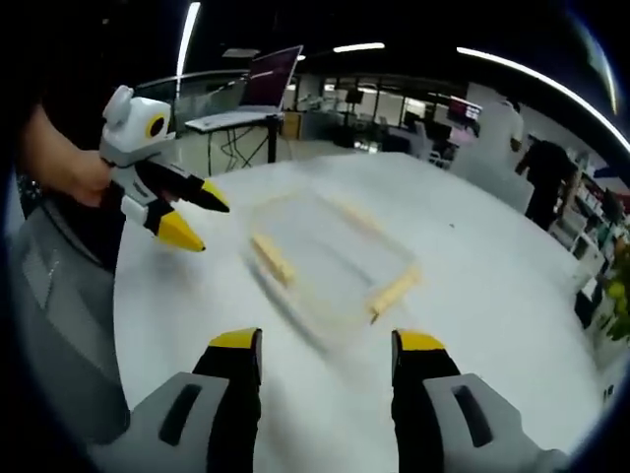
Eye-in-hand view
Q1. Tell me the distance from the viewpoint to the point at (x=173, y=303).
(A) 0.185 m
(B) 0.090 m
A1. (A)

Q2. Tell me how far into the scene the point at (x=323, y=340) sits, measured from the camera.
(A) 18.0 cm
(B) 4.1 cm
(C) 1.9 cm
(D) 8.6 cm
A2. (A)

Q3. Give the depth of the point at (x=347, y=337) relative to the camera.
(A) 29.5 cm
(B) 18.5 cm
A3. (B)

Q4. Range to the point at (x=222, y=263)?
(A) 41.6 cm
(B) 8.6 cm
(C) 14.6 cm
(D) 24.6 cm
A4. (D)

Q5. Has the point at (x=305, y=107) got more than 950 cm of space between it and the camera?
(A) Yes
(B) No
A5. (B)

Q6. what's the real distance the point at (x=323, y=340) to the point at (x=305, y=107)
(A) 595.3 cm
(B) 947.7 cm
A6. (A)

